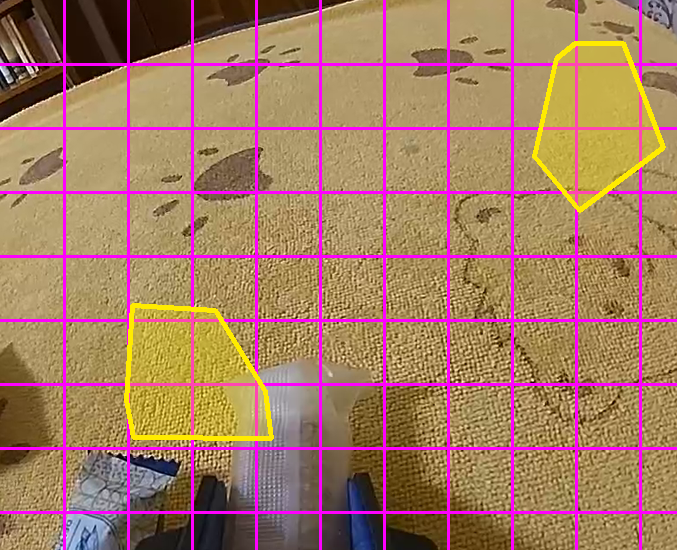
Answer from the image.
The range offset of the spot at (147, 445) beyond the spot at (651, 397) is 2.2 centimeters.
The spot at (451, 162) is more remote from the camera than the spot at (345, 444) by 9.5 centimeters.
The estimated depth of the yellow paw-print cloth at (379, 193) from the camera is 21.1 centimeters.
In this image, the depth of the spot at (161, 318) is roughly 18.6 centimeters.
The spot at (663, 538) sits 9.9 centimeters from the camera.
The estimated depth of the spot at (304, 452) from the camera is 11.5 centimeters.
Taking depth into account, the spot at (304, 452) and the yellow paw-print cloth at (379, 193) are 12.1 centimeters apart.
